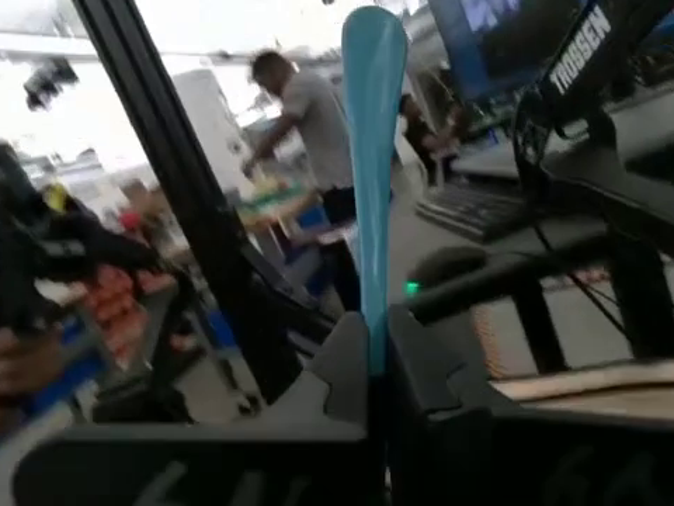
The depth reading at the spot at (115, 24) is 0.325 m.
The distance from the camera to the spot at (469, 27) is 1.033 m.
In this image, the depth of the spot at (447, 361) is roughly 0.077 m.
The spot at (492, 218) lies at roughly 0.767 m from the camera.
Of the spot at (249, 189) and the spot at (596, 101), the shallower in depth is the spot at (596, 101).
